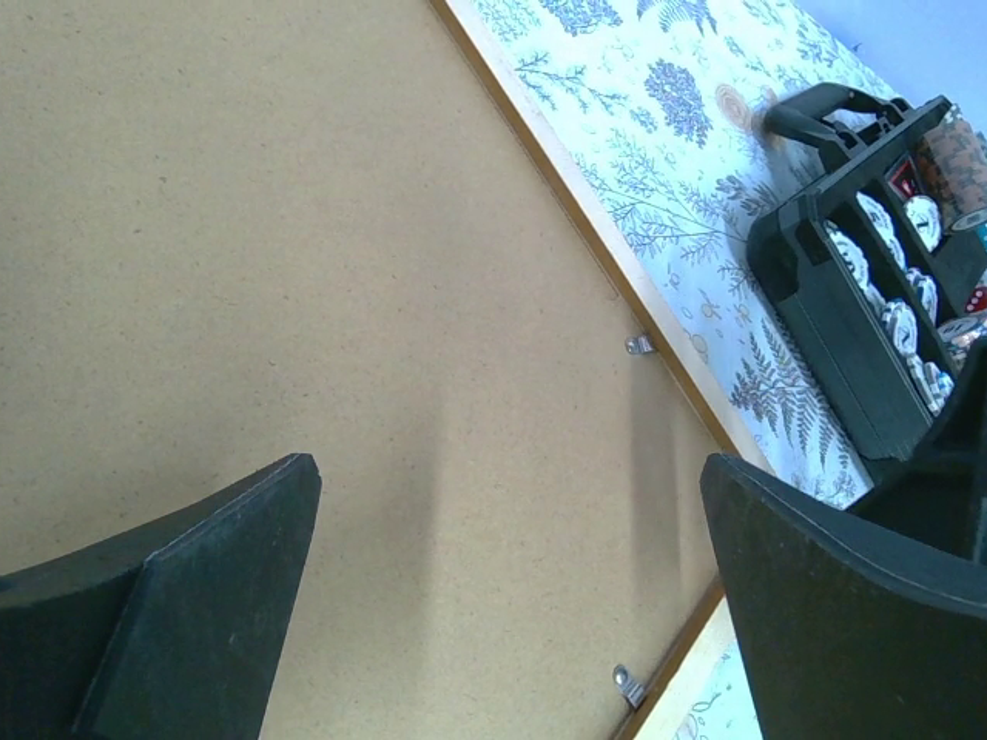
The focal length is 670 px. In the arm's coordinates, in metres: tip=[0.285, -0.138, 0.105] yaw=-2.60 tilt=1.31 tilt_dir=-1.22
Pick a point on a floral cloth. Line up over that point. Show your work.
Floral cloth: at (653, 76)
Where the gripper would land: (357, 519)
Gap right in the picture ≈ 0.160 m
Gap up in the picture ≈ 0.285 m
Picture right, in the arm's axes = (cos(yaw), sin(yaw)) = (cos(-2.60), sin(-2.60)) = (-0.857, -0.516)
Picture up, in the arm's axes = (-sin(yaw), cos(yaw)) = (0.516, -0.857)
Move = gap right × picture right + gap up × picture up = 0.160 × (-0.857, -0.516) + 0.285 × (0.516, -0.857) = (0.010, -0.327) m
New position = tip + move = (0.285, -0.138) + (0.010, -0.327) = (0.295, -0.465) m
Distance to move = √(0.010² + (-0.327)²) = 0.327 m
Lined up before moving (within 0.02 m)? 0.327 ≥ 0.02, so no
